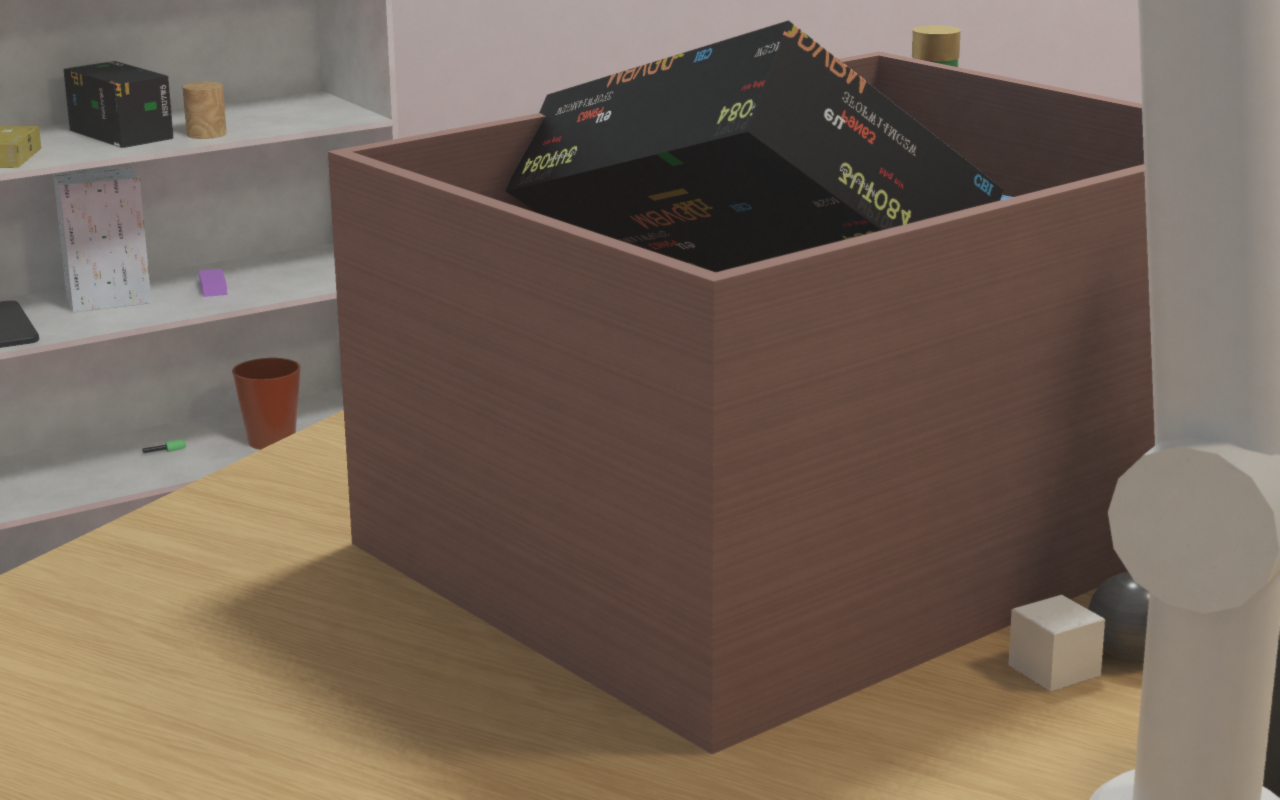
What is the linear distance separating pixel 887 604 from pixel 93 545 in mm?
449

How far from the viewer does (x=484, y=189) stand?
113.7 centimetres

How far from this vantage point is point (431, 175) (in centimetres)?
111.2

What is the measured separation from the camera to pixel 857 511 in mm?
955

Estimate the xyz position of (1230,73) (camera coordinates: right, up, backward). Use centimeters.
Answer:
(19.8, 11.0, -70.7)

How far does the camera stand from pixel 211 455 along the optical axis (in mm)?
2611

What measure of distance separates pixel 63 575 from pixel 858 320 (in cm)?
46.6

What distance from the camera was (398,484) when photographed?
109.9 cm

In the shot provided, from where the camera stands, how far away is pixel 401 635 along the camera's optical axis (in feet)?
3.44

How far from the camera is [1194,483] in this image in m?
0.74

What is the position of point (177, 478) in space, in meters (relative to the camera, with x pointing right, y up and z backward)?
(-0.559, -0.095, -2.541)

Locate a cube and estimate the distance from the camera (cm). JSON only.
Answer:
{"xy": [1056, 642], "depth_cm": 97.9}

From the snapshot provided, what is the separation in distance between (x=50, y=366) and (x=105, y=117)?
0.36 m

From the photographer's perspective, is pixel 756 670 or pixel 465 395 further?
pixel 465 395

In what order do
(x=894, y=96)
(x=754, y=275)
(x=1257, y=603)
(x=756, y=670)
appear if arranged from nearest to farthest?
(x=1257, y=603) → (x=754, y=275) → (x=756, y=670) → (x=894, y=96)

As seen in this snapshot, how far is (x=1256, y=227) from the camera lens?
0.72 meters

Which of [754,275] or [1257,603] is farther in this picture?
[754,275]

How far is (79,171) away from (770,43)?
5.507 feet
